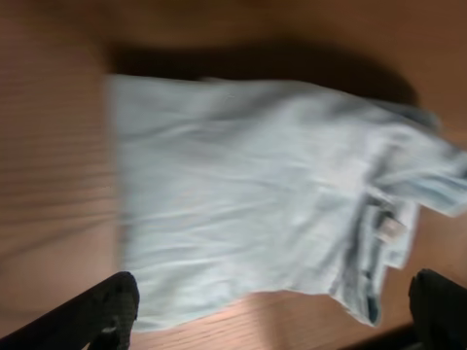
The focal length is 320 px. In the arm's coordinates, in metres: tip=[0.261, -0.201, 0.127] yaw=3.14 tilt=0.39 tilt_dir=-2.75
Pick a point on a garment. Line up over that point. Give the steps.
Garment: at (270, 166)
Where the gripper would land: (204, 169)
Gap right in the picture ≈ 0.047 m
Gap up in the picture ≈ -0.002 m
Picture right, in the arm's axes = (cos(yaw), sin(yaw)) = (cos(3.14), sin(3.14)) = (-1.000, 0.002)
Picture up, in the arm's axes = (-sin(yaw), cos(yaw)) = (-0.002, -1.000)
Move = gap right × picture right + gap up × picture up = 0.047 × (-1.000, 0.002) + (-0.002) × (-0.002, -1.000) = (-0.047, 0.002) m
New position = tip + move = (0.261, -0.201) + (-0.047, 0.002) = (0.214, -0.199) m
Length of the move = √((-0.047)² + 0.002²) = 0.047 m
Lined up already (within 0.02 m)? 0.047 ≥ 0.02, so no
